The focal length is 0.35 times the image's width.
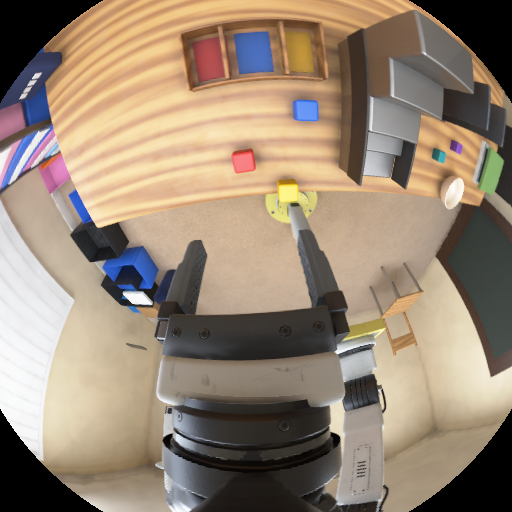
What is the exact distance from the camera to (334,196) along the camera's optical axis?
1175 millimetres

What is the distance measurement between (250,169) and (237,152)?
4.2 cm

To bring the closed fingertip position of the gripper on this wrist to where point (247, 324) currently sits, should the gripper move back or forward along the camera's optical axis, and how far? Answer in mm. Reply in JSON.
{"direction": "back", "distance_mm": 64}

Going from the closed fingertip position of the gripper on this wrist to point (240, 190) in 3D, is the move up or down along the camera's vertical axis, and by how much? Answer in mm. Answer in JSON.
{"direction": "up", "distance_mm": 137}

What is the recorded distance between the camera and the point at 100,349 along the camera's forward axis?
130.4 cm

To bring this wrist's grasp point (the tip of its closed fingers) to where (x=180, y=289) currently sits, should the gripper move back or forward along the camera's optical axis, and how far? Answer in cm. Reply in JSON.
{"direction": "back", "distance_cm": 3.6}

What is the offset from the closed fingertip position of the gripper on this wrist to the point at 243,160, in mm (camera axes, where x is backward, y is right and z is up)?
(-171, -19, 168)

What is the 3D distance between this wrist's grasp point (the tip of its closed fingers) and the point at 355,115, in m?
0.294

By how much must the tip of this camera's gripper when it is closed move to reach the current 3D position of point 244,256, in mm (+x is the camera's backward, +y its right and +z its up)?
(-1458, -98, -14)

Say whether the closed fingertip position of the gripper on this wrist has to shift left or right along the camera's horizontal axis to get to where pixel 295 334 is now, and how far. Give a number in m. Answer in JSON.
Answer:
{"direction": "right", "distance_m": 0.019}

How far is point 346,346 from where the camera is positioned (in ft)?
1.145

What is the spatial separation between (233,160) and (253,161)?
37 millimetres

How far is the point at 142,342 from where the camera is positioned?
2.112 meters

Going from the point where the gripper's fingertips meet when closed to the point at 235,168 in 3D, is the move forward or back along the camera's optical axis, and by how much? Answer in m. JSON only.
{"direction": "forward", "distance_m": 0.182}

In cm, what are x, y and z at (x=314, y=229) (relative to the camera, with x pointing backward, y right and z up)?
(-139.0, 47.3, 21.4)

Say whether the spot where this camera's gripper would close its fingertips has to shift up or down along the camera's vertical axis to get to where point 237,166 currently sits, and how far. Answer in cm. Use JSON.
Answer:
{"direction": "up", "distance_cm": 15.9}

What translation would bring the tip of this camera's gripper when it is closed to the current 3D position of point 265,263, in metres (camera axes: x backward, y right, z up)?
(-1.529, 0.092, -0.079)

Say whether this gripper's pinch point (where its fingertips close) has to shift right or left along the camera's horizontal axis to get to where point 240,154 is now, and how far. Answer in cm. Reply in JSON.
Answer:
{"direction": "left", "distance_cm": 2.4}

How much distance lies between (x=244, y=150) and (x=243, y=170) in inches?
1.59

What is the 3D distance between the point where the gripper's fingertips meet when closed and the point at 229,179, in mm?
285
